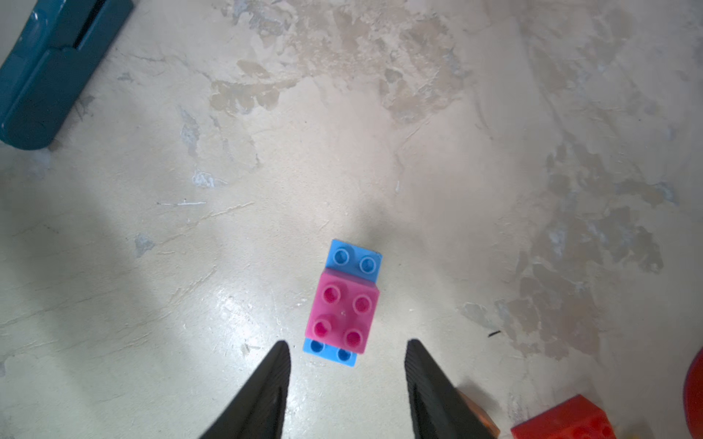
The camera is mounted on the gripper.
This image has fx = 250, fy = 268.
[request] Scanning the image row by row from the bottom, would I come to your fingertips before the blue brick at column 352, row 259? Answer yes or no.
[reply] yes
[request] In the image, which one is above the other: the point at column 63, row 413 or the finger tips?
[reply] the finger tips
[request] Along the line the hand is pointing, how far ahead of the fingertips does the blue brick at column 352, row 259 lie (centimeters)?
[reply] 5.8
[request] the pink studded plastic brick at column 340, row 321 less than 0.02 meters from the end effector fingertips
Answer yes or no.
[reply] no
